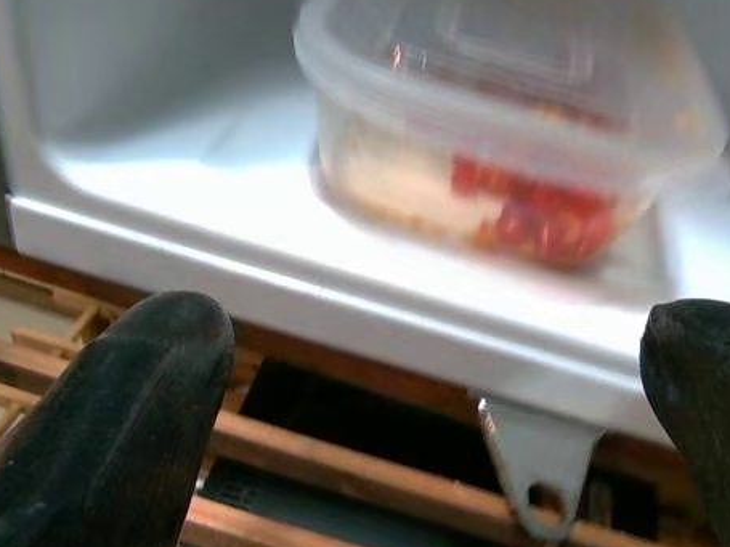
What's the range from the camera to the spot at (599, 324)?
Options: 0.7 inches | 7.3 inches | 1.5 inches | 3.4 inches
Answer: 7.3 inches
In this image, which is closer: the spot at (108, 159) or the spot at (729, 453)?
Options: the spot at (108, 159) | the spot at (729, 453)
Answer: the spot at (729, 453)
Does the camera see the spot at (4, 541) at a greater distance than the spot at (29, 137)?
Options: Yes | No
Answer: No
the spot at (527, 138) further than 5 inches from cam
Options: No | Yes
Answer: Yes
